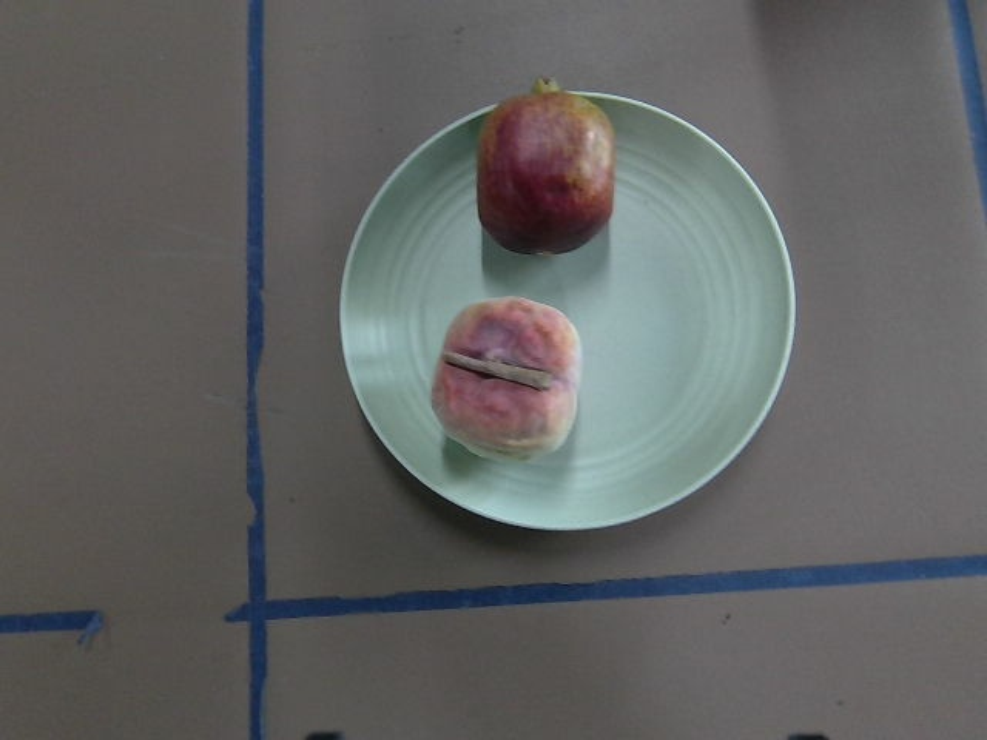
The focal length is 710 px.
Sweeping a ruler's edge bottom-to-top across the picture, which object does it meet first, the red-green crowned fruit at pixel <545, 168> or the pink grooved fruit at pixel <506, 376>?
the pink grooved fruit
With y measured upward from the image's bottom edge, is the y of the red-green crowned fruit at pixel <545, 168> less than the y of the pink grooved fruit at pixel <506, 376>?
no
